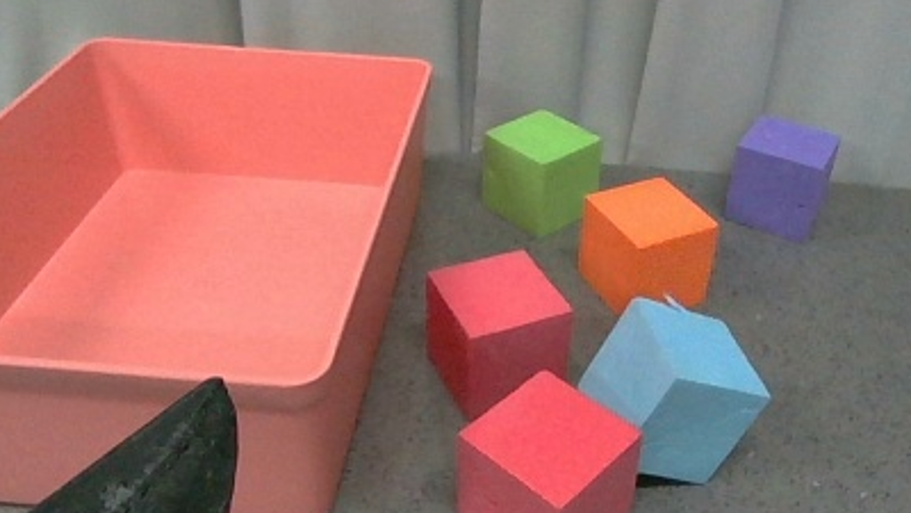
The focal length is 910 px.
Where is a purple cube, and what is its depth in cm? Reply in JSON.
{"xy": [782, 160], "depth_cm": 62.6}
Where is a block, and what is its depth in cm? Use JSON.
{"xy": [550, 457], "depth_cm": 39.2}
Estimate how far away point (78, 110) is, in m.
0.608
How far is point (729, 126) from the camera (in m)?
0.705
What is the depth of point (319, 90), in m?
0.637
